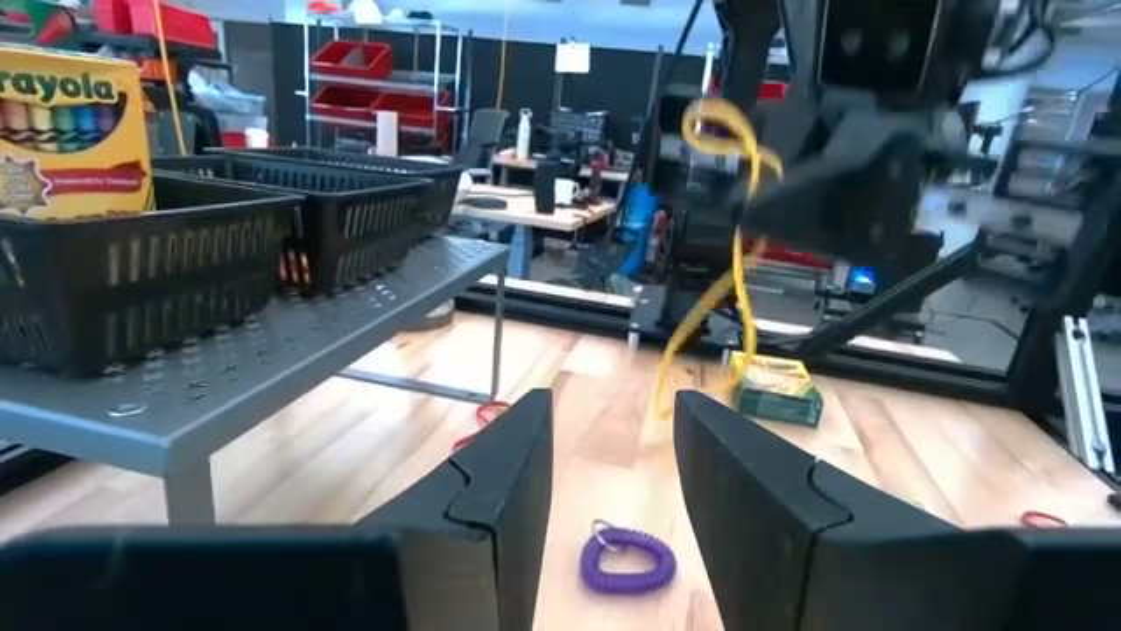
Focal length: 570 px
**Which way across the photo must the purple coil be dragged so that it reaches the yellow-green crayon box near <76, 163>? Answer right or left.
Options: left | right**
left

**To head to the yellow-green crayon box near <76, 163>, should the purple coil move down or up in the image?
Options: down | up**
up

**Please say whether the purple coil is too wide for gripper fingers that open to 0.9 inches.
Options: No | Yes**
Yes

